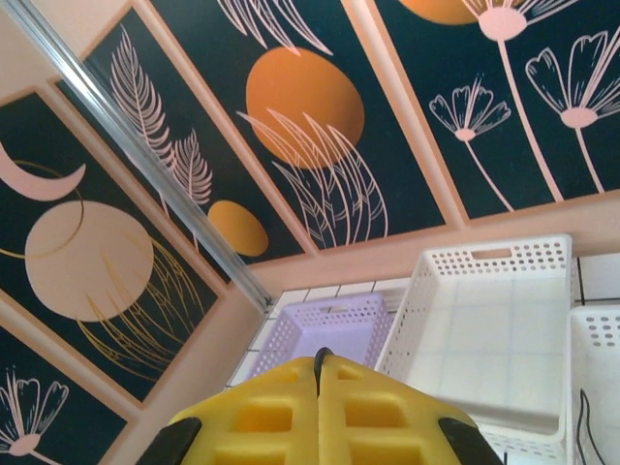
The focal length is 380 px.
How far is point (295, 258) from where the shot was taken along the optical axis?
0.97m

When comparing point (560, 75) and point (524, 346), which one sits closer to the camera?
point (560, 75)

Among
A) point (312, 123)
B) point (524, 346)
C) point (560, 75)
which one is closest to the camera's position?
point (560, 75)

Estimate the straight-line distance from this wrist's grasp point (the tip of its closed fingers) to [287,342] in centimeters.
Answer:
77.7

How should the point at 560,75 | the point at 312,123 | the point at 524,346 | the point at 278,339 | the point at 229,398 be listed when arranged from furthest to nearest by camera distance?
the point at 278,339, the point at 312,123, the point at 524,346, the point at 560,75, the point at 229,398

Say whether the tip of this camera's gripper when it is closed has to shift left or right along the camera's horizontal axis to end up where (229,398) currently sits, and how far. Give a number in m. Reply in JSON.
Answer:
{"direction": "left", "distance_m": 0.017}

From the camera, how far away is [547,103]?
53.1cm

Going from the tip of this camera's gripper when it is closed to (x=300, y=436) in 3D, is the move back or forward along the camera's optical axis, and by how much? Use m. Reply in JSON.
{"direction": "back", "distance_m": 0.034}

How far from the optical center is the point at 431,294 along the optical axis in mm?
749

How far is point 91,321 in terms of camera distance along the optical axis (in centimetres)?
76.7

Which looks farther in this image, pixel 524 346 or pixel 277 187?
pixel 277 187

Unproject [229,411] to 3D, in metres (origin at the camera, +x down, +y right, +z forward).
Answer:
(0.031, -0.014, 0.067)

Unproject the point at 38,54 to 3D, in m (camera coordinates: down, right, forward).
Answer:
(-0.371, -0.554, 0.773)

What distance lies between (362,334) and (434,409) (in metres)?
0.74

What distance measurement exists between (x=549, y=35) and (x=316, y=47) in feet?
1.06

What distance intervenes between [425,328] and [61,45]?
92.5 centimetres

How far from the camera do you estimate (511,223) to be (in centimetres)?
67.3

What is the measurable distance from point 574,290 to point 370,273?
0.41 metres

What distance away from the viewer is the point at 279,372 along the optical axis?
0.264ft

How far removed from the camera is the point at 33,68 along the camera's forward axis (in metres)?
0.76

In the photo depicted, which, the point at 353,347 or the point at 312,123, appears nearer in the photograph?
the point at 312,123

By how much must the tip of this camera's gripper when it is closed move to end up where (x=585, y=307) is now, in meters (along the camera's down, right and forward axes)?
(0.056, 0.351, 0.392)

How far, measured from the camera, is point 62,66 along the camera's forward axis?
79.2cm

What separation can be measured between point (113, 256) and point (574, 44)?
88.2 centimetres

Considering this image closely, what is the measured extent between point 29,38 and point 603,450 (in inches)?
45.61

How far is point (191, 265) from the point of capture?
973 millimetres

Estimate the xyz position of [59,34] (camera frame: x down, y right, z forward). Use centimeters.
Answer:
(-41.6, -51.5, 78.0)
